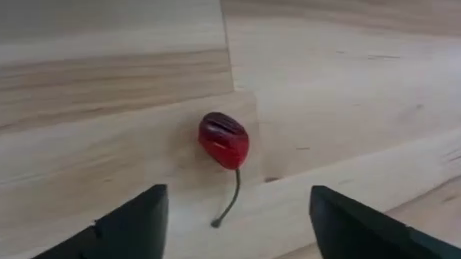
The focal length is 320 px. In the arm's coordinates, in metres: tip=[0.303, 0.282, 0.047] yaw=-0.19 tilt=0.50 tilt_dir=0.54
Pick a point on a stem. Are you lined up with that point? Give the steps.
Stem: at (215, 223)
Going straight down, the gripper lands at: (204, 184)
Error right in the picture ≈ 0.007 m
Error up in the picture ≈ -0.018 m
Picture right, in the arm's axes = (cos(yaw), sin(yaw)) = (cos(-0.19), sin(-0.19)) = (0.982, -0.189)
Picture up, in the arm's axes = (-sin(yaw), cos(yaw)) = (0.189, 0.982)
Move = error right · picture right + error up · picture up = 0.007 · (0.982, -0.189) + (-0.018) · (0.189, 0.982) = (0.003, -0.019) m
Target = tip + move = (0.303, 0.282) + (0.003, -0.019) = (0.306, 0.263) m
Distance to move = √(0.003² + (-0.019)²) = 0.019 m
Lined up (within 0.02 m)? 0.019 < 0.02, so yes
